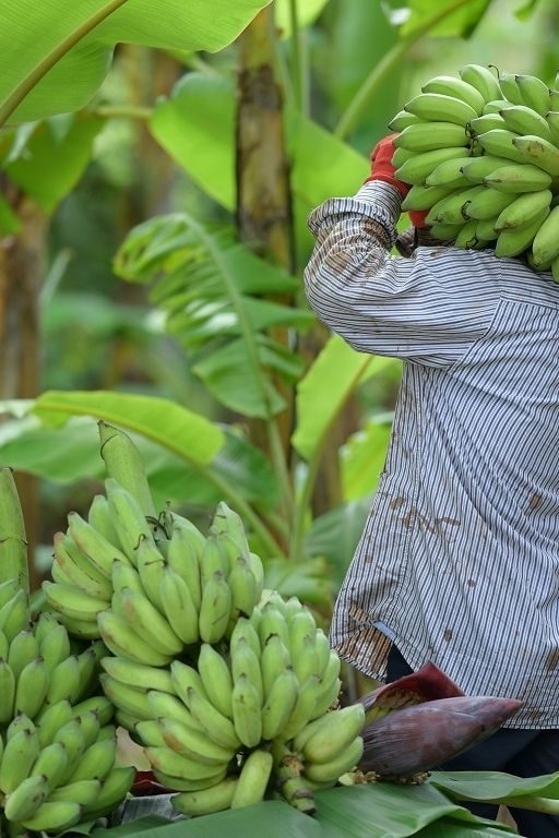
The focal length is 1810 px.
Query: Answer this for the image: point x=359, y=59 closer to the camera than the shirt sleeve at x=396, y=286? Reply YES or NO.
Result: NO
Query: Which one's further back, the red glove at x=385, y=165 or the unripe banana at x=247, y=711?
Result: the red glove
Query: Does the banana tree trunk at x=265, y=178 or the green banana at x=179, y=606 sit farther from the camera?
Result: the banana tree trunk
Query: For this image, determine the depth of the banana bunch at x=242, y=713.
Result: ~8.2 ft
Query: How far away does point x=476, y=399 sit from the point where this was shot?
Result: ~9.9 ft
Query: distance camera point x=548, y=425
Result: ~9.9 ft
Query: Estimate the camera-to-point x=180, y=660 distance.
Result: ~8.7 ft
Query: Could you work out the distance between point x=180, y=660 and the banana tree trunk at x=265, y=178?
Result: ~7.5 ft
